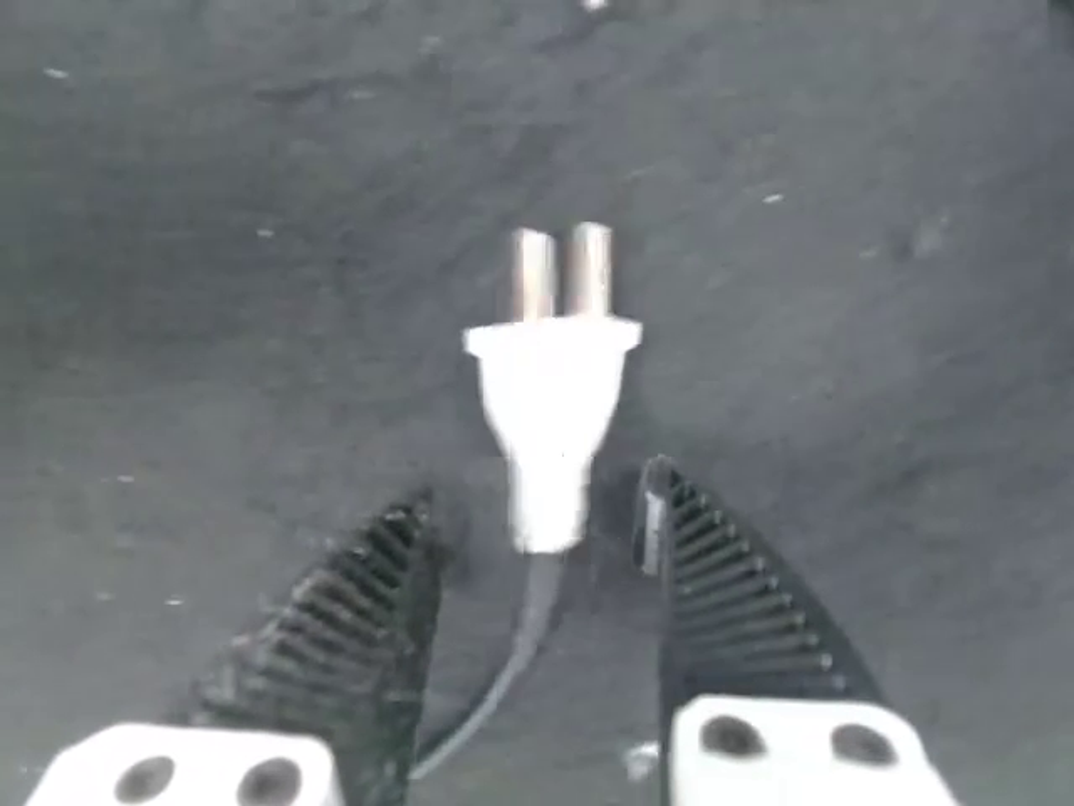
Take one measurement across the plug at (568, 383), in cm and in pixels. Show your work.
Real size ≈ 2.3 cm
Opposite edges: (483, 405), (621, 371)
Size in the image = sqrt((621 - 483)^2 + (405 - 371)^2) = 142 px
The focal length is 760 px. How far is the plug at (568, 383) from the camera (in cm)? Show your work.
Distance from the camera = focal length * real size / size in the image = 760 * 2.3 / 142 = 12.3 cm
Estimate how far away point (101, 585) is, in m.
0.152
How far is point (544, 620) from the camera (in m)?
0.154
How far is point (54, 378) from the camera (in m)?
0.131
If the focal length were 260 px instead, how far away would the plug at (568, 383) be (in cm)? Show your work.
Distance from the camera = focal length * real size / size in the image = 260 * 2.3 / 142 = 4.2 cm
